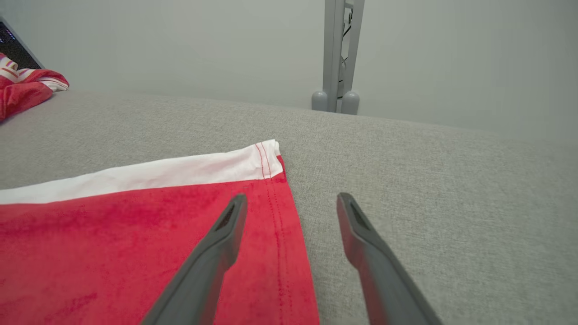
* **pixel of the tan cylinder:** not visible
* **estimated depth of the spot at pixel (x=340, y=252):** 142 mm
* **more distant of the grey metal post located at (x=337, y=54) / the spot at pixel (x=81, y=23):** the spot at pixel (x=81, y=23)
